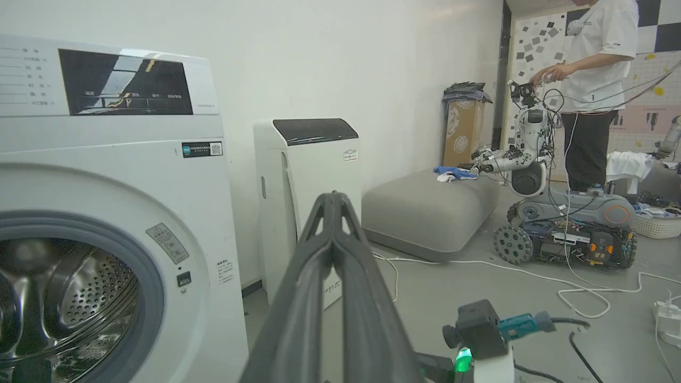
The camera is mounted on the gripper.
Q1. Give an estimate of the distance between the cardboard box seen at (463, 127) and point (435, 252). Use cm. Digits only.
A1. 127.6

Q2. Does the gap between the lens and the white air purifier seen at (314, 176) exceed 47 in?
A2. no

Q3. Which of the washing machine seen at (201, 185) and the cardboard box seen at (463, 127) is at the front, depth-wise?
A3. washing machine

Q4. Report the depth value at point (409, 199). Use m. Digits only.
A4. 1.274

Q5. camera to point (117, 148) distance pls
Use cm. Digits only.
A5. 35.3

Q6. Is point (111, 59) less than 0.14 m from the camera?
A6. no

